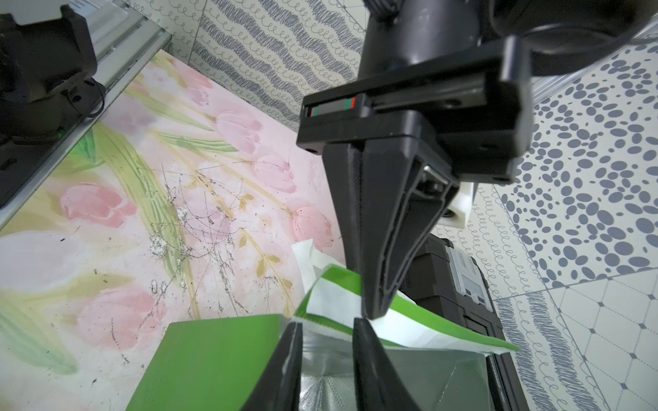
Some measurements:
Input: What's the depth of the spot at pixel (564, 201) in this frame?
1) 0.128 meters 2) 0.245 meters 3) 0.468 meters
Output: 3)
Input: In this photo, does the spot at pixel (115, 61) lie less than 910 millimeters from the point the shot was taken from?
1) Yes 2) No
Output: 1)
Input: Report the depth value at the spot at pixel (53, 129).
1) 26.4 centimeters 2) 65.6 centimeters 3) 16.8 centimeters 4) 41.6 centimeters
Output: 1)
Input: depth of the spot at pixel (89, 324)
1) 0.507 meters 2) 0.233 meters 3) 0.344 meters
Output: 2)
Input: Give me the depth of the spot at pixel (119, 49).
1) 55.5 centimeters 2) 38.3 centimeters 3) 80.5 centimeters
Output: 2)
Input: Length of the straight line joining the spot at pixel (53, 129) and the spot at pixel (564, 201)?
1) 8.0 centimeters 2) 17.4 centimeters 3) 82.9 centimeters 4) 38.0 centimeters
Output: 3)
